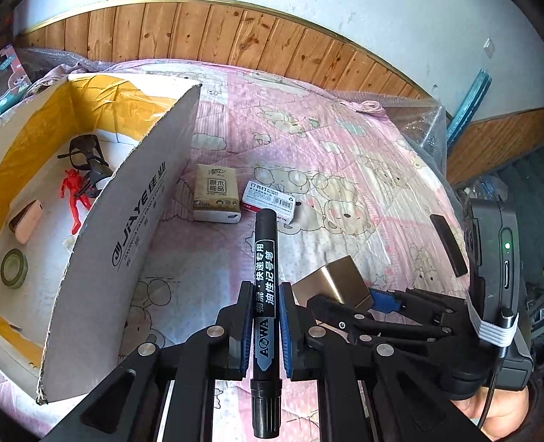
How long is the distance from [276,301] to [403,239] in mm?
337

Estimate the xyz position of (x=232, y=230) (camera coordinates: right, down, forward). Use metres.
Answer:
(-0.046, 0.011, 0.256)

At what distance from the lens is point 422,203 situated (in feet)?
1.535

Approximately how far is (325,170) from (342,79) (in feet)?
1.532

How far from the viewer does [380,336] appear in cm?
10.3

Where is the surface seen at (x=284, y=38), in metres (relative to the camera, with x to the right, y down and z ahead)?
(0.041, -0.516, 0.475)

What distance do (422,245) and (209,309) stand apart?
396 mm

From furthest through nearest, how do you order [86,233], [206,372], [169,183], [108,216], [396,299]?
[169,183] → [396,299] → [108,216] → [86,233] → [206,372]

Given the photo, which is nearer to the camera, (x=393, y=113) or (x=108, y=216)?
(x=108, y=216)

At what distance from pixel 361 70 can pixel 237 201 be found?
674mm

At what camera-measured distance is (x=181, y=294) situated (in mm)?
196

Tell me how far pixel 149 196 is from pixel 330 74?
0.683m

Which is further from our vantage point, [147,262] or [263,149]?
[263,149]

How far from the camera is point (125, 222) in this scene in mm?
132

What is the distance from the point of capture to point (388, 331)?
10.2 cm

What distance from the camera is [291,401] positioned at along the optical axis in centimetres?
16.3

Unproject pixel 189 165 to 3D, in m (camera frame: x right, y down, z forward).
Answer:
(-0.113, -0.077, 0.289)

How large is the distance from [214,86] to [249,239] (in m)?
0.403

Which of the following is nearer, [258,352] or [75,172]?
[258,352]

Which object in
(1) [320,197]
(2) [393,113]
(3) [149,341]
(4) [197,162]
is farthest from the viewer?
(2) [393,113]

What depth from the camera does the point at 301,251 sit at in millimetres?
265

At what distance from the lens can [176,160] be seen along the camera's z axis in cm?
21.9

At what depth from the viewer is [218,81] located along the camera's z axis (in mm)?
468
